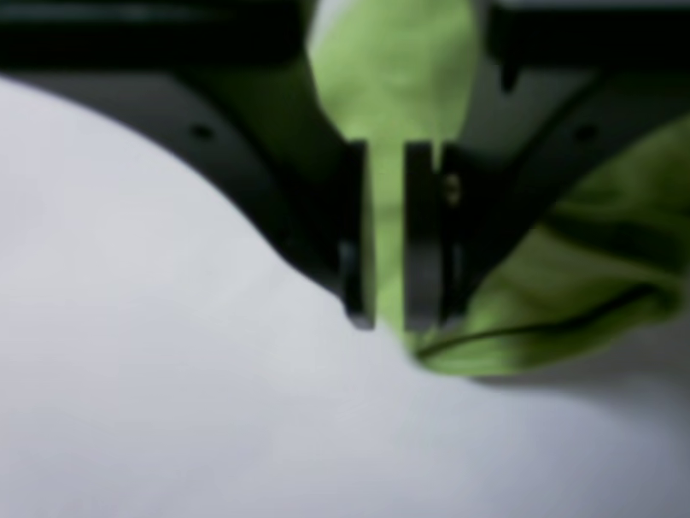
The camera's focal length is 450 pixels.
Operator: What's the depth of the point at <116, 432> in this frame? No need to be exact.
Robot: About 10 in from the camera.
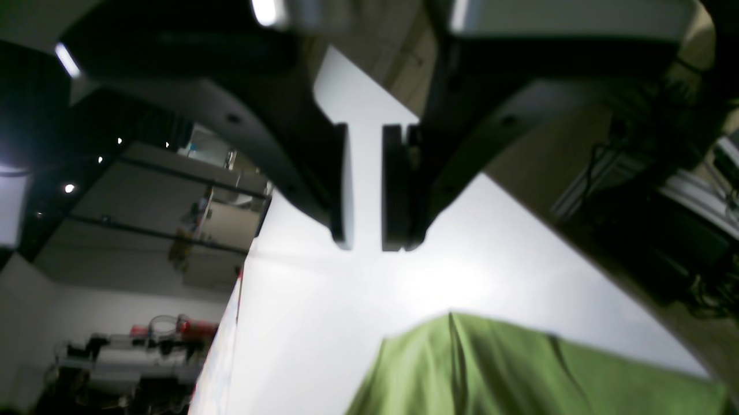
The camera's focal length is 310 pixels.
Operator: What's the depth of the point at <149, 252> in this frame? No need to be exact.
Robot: About 146 in from the camera.
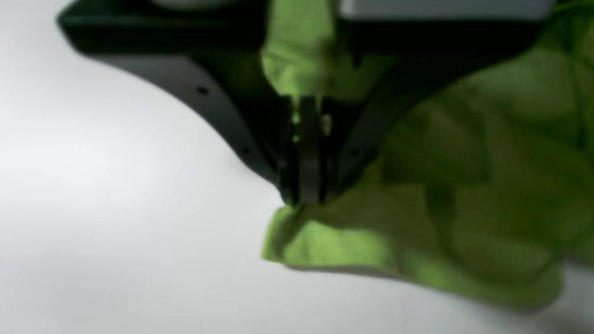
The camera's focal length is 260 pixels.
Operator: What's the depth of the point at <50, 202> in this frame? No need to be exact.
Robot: About 4 in from the camera.
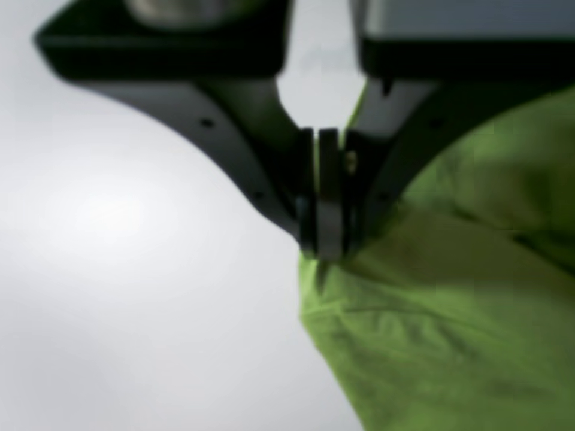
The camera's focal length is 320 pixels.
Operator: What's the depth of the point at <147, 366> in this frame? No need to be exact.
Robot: About 6 in from the camera.
